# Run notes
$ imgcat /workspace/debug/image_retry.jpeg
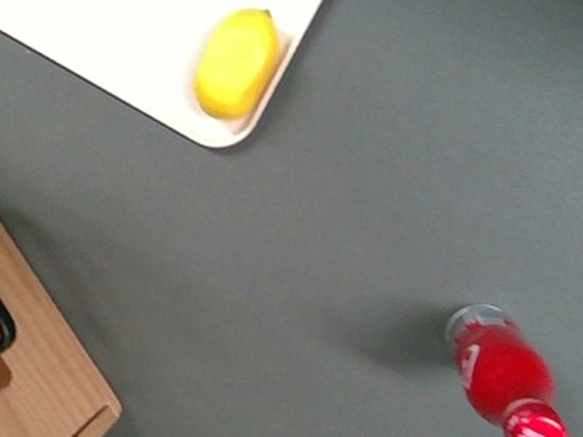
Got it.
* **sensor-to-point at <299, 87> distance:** 20.5 inches
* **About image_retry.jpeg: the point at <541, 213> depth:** 20.3 inches
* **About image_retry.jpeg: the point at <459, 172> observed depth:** 20.4 inches
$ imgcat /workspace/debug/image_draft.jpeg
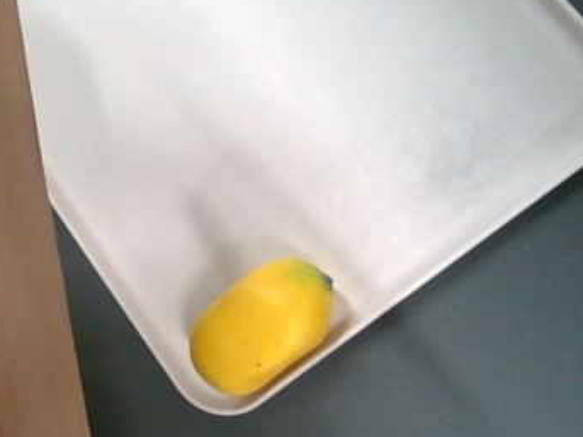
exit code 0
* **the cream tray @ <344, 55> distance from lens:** 13.9 inches
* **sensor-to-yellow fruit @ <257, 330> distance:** 12.2 inches
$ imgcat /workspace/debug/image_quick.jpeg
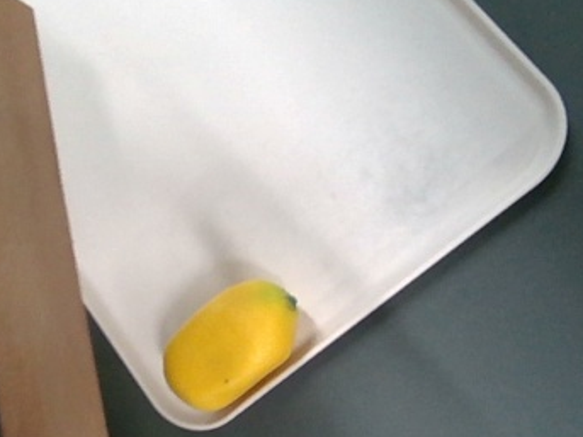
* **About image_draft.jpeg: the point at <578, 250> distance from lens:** 12.6 inches
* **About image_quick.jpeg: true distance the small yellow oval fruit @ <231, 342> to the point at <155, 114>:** 6.0 inches
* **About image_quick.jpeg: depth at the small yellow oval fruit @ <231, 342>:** 12.7 inches
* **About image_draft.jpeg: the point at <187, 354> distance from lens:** 14.3 inches
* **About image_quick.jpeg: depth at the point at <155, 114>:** 15.5 inches
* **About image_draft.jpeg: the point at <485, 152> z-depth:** 13.1 inches
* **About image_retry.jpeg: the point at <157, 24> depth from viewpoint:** 20.6 inches
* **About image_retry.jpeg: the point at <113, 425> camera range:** 22.4 inches
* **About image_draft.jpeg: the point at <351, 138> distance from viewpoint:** 13.7 inches
